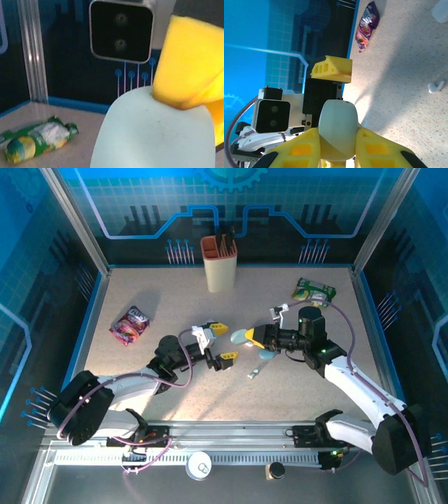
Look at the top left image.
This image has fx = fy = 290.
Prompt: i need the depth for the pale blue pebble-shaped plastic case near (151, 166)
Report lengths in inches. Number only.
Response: 3.3

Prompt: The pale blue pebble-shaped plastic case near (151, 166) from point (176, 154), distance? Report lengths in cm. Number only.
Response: 0.9

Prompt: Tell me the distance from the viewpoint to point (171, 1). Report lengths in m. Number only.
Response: 0.188

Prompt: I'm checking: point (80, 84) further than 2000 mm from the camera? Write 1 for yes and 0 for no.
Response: 0

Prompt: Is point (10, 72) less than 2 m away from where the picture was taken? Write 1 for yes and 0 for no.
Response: 1

